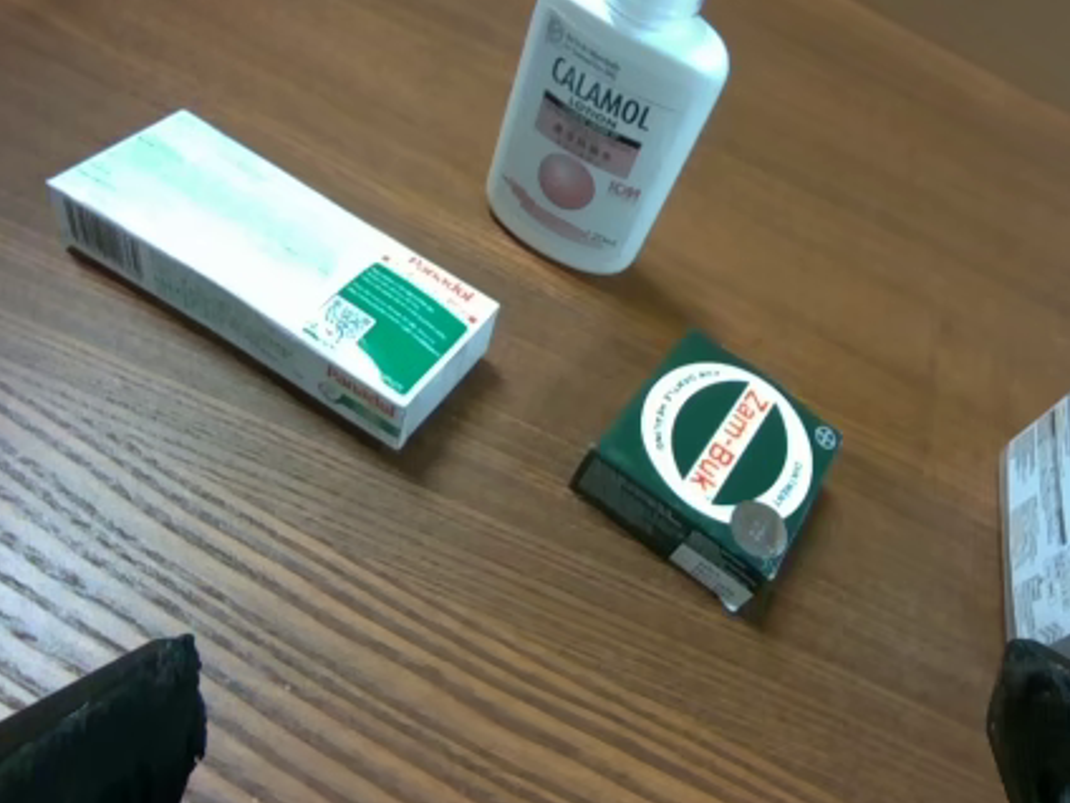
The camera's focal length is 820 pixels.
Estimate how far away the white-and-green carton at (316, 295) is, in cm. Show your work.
Actual size ≈ 12.2 cm
Endpoints: (94, 157), (456, 382)
Size in the image = √((456 - 94)² + (382 - 157)²) = 426 px
Depth = focal length × actual size / size in the image = 820 × 12.2 / 426 = 23.5 cm
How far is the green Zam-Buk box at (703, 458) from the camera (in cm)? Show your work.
Actual size ≈ 6.2 cm
Endpoints: (631, 402), (799, 533)
Size in the image = √((799 - 631)² + (533 - 402)²) = 213 px
Depth = focal length × actual size / size in the image = 820 × 6.2 / 213 = 23.9 cm
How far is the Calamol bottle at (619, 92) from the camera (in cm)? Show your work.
Actual size ≈ 6.1 cm
Endpoints: (522, 65), (706, 117)
Size in the image = √((706 - 522)² + (117 - 65)²) = 191 px
Depth = focal length × actual size / size in the image = 820 × 6.1 / 191 = 26.2 cm
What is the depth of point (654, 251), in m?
0.329
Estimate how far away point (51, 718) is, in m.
0.072
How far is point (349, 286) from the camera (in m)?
0.232
